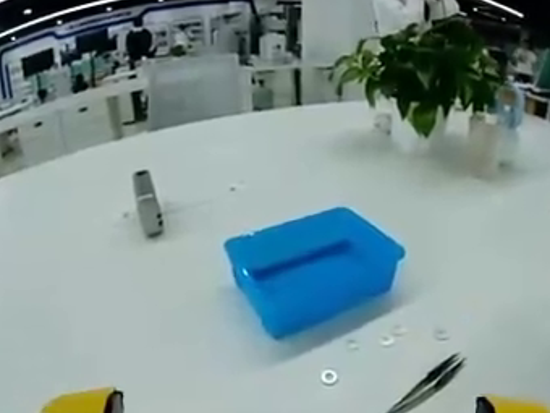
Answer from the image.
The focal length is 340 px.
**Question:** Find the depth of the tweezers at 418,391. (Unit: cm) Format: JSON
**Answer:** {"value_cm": 25.2}

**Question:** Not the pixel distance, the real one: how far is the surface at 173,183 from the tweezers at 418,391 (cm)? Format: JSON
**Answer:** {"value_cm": 57.5}

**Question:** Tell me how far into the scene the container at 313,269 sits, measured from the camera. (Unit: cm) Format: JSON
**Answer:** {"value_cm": 41.2}

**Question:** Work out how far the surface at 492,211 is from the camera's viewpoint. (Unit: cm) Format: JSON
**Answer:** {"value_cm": 52.1}

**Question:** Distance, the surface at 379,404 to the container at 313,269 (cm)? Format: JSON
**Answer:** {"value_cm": 19.3}

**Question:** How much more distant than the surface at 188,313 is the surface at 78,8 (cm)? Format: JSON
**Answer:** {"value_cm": 360.3}

